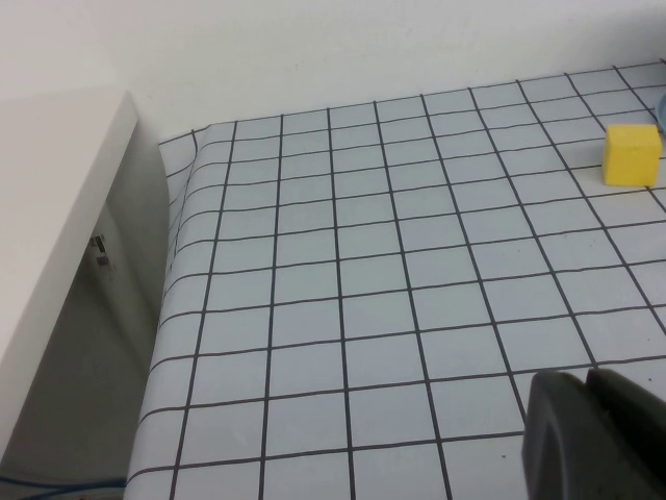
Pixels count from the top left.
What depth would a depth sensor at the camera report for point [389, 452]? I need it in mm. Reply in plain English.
378 mm or so.

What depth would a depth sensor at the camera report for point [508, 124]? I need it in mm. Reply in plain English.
669 mm or so.

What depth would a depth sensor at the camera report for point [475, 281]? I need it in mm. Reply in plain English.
484 mm or so.

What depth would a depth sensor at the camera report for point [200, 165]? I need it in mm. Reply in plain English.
679 mm or so.

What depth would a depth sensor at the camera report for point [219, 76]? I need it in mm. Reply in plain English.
717 mm or so.

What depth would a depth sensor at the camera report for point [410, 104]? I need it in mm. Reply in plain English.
731 mm or so.

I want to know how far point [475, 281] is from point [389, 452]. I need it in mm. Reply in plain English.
Roughly 162 mm.

